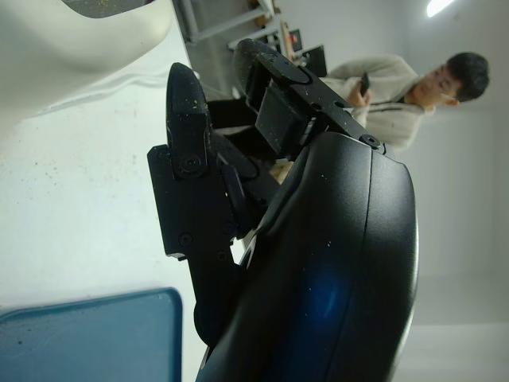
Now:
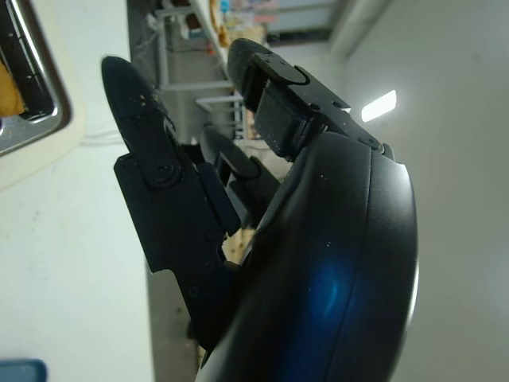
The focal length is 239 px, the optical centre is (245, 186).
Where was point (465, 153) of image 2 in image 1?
out of view
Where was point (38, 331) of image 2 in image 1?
[164, 263]
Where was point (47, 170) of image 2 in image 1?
[130, 113]
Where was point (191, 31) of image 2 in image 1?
out of view
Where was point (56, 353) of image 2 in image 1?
[182, 282]
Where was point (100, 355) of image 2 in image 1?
hidden
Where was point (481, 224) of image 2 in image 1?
out of view
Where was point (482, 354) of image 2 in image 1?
out of view
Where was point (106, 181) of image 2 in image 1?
hidden
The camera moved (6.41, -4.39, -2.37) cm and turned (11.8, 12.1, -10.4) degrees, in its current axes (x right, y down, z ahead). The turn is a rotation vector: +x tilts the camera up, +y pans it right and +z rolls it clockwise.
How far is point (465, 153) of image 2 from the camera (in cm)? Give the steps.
Same point in image 1: out of view, so can't triangulate
Depth by eye ≈ 216.5 cm
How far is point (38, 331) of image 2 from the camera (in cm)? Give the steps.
Same point in image 1: (164, 263)
Lens distortion: too large to triangulate
Depth by eye ≈ 29.2 cm
